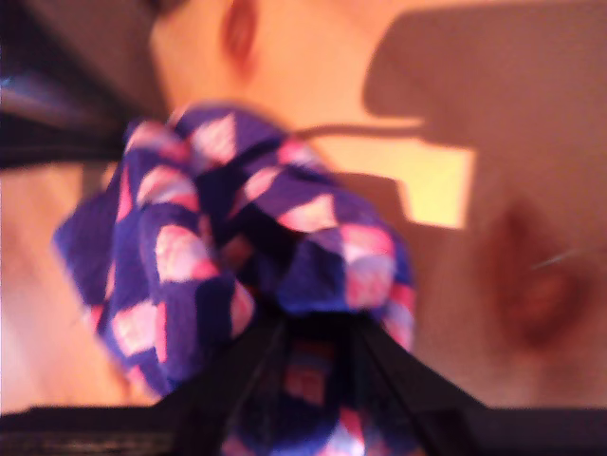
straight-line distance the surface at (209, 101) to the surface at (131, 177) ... 45 mm
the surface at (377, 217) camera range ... 130 mm
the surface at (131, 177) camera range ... 143 mm
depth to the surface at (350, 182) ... 144 mm
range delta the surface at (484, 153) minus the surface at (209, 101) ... -44 mm
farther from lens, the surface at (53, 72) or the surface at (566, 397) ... The surface at (53, 72)
